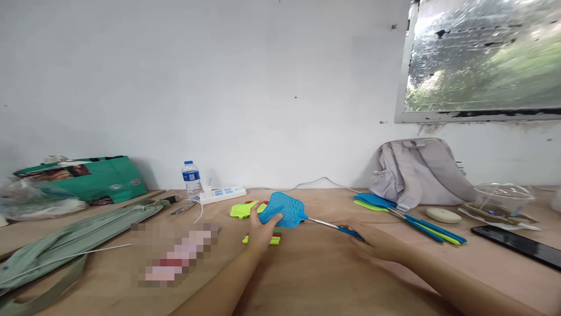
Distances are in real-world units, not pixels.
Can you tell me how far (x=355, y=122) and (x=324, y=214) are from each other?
548 mm

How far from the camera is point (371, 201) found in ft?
1.81

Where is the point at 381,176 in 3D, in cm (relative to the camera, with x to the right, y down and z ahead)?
(41.3, 9.4, 59.7)

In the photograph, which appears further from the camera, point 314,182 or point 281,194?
point 314,182

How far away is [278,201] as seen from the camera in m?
0.37

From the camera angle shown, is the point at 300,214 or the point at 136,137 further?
the point at 136,137

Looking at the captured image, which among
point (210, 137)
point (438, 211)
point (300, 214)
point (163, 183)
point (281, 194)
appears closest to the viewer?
point (300, 214)

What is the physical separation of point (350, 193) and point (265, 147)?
500 mm

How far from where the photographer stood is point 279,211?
13.94 inches

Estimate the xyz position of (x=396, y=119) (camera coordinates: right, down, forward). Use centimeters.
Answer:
(54.9, -25.8, 68.6)

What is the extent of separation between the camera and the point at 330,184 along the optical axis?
2.405 feet

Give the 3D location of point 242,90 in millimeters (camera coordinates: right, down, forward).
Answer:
(-189, -406, 622)

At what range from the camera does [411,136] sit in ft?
2.27

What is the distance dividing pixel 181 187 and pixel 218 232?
0.58 meters

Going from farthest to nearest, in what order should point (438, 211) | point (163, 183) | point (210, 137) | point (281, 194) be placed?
1. point (163, 183)
2. point (210, 137)
3. point (438, 211)
4. point (281, 194)

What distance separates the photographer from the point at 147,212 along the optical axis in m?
0.51

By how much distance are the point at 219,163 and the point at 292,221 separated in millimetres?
561

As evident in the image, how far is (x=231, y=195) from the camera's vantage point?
65.9cm

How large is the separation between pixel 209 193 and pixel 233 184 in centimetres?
16.7

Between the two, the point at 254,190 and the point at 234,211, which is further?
the point at 254,190

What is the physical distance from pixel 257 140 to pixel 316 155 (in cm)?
30.7

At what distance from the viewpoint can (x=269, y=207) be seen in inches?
14.16

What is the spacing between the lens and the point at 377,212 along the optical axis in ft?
1.62
